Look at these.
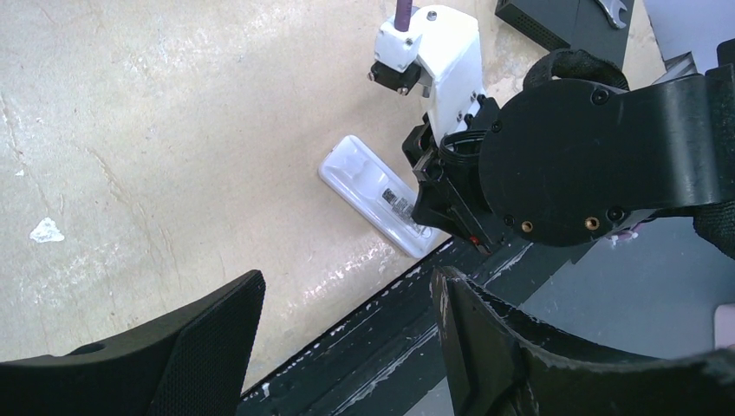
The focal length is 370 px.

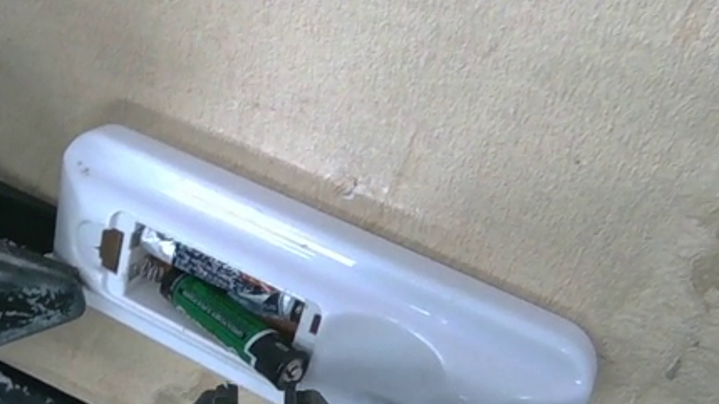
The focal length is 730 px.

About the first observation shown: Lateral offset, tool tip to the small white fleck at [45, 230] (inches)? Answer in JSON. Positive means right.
{"right_in": -8.5}
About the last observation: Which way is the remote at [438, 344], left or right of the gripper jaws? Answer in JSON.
{"estimate": "right"}
